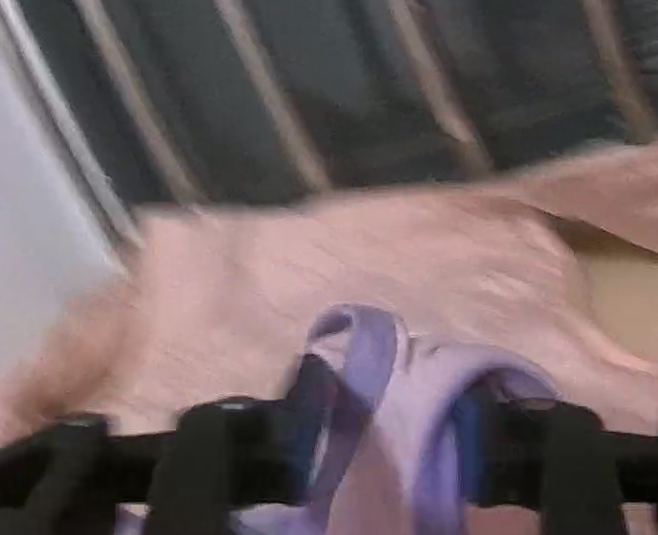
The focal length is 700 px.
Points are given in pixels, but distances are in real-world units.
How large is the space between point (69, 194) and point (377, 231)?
19.15 inches

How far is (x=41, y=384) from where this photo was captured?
535mm

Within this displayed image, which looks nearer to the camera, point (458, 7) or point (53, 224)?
point (458, 7)

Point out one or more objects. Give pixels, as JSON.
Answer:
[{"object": "lilac garment", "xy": [361, 430]}]

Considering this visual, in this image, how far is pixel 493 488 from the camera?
91 millimetres

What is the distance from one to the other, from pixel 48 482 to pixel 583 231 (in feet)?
1.357

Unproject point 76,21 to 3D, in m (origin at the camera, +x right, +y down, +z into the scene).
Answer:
(-0.288, -0.269, 0.719)

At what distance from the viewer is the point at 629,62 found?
1.450ft

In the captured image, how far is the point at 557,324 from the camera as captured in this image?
38.0 centimetres

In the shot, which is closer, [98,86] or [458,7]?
[458,7]

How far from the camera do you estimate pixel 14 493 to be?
7.6cm

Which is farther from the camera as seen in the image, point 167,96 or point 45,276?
point 45,276

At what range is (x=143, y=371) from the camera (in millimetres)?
560

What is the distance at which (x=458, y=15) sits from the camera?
0.500 metres

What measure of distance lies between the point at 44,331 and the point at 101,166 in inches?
8.38

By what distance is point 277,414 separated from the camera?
0.100m

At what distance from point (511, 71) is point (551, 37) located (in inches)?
1.64

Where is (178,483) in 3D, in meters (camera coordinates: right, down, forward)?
(-0.017, 0.025, 0.077)
